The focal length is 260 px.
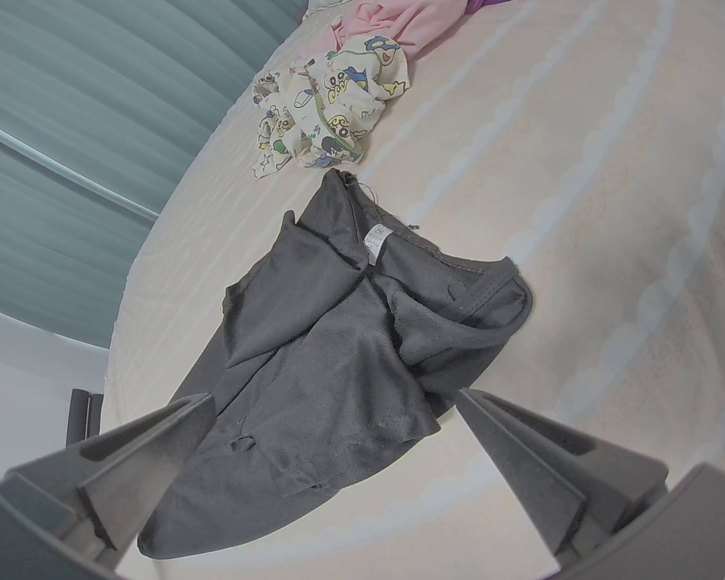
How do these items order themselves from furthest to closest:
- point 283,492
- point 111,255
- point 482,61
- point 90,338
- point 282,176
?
1. point 90,338
2. point 111,255
3. point 282,176
4. point 482,61
5. point 283,492

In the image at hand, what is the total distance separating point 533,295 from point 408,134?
0.588 ft

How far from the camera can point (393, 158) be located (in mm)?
226

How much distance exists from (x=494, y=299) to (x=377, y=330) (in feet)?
0.22

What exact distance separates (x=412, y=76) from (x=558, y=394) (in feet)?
1.07

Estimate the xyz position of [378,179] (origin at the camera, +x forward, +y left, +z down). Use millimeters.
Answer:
(228, -16, -99)

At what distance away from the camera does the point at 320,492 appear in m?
0.15

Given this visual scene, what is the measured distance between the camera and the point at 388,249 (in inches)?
7.57

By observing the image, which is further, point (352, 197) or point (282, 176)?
point (282, 176)

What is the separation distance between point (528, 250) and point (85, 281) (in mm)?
2362

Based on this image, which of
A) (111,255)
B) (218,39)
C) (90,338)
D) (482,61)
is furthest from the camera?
(90,338)

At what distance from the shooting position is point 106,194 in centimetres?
105.6

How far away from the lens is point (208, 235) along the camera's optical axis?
450 mm

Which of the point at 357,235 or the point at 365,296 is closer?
the point at 365,296

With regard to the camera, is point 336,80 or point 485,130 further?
point 336,80

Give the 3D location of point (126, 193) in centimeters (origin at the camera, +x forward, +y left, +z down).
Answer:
(113.6, 139.0, -55.1)

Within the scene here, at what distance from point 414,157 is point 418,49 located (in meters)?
0.17

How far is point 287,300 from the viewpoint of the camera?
8.87 inches

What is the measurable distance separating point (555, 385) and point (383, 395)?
88mm

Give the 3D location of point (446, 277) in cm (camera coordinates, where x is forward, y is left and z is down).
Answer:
(15.5, -5.0, -0.7)

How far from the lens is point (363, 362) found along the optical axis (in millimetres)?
154

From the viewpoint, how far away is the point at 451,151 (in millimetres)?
190

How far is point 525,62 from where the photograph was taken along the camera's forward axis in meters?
0.17
